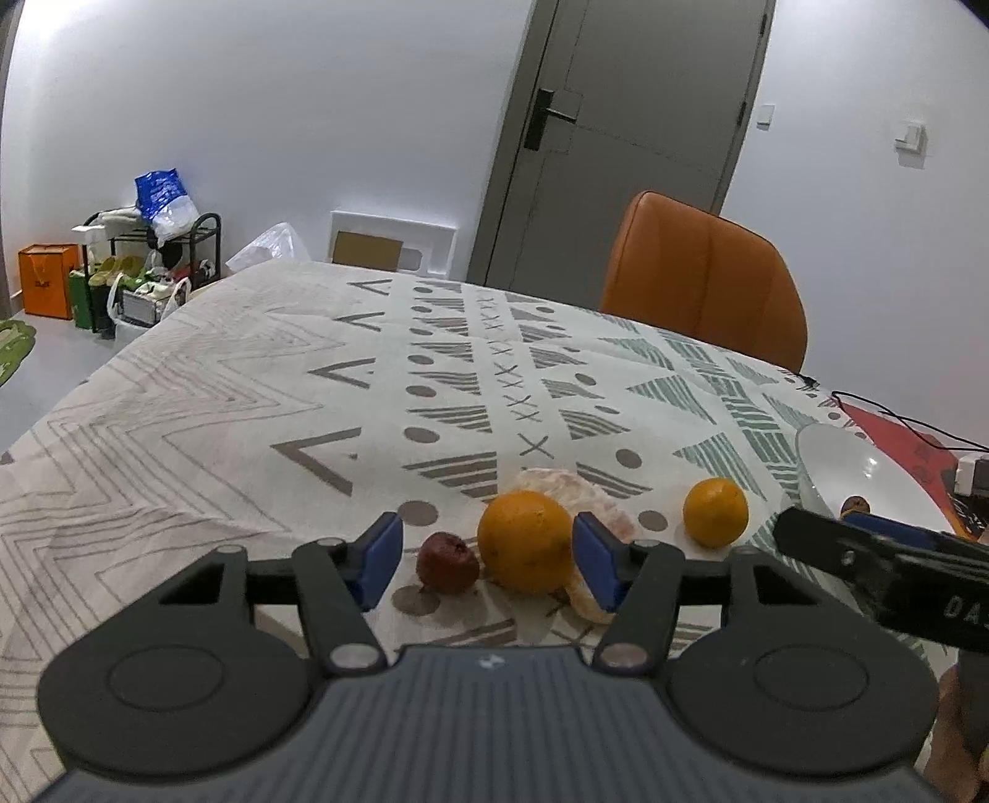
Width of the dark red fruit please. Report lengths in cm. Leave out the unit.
2.4

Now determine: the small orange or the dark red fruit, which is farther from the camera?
small orange

